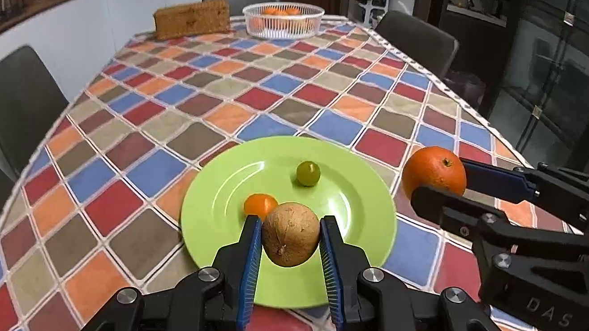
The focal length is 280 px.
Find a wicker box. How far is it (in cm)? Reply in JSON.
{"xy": [197, 17], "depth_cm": 77.3}
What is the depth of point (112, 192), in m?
0.294
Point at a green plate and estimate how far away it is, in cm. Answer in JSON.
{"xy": [349, 191], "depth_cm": 30.2}
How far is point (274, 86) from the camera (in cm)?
51.4
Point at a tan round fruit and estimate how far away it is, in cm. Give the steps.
Pixel: (289, 232)
Opposite edges: (262, 233), (318, 236)
Apparent size = √((318 − 262)² + (236 − 233)²) = 56 px
True size ≈ 2.2 cm
Distance from the camera = focal length × true size / apparent size = 280 × 2.2 / 56 = 11.0 cm
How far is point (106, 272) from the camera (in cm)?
21.2
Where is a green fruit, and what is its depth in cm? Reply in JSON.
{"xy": [307, 173], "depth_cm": 30.2}
